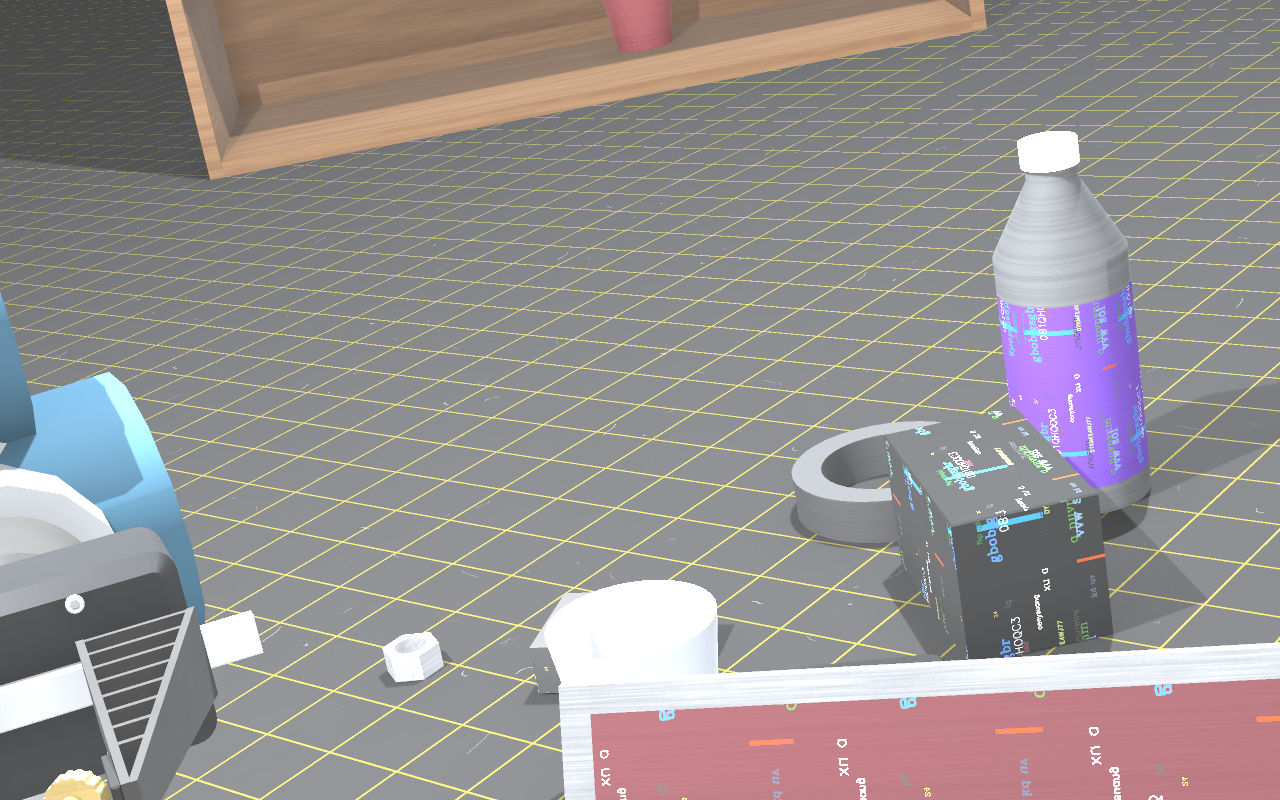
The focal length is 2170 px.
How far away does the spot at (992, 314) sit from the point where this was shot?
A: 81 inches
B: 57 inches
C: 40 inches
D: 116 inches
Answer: B: 57 inches
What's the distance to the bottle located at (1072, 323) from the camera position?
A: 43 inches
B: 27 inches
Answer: A: 43 inches
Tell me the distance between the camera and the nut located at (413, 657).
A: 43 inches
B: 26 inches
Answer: A: 43 inches
